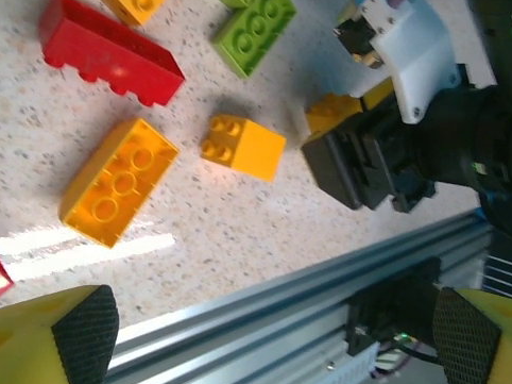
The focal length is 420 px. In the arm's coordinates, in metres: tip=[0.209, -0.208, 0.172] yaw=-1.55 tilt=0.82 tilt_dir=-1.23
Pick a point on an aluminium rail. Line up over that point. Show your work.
Aluminium rail: pixel (302, 306)
Spot straight below the gripper: (45, 171)
Offset right in the picture ≈ 0.196 m
Offset up in the picture ≈ -0.168 m
Picture right, in the arm's axes = (cos(yaw), sin(yaw)) = (cos(-1.55), sin(-1.55)) = (0.021, -1.000)
Picture up, in the arm's axes = (-sin(yaw), cos(yaw)) = (1.000, 0.021)
Move = offset right × picture right + offset up × picture up = 0.196 × (0.021, -1.000) + (-0.168) × (1.000, 0.021) = (-0.164, -0.200) m
New position = tip + move = (0.209, -0.208) + (-0.164, -0.200) = (0.045, -0.408) m
Distance to move = √((-0.164)² + (-0.200)²) = 0.259 m
Lined up before moving (within 0.02 m)? 0.259 ≥ 0.02, so no
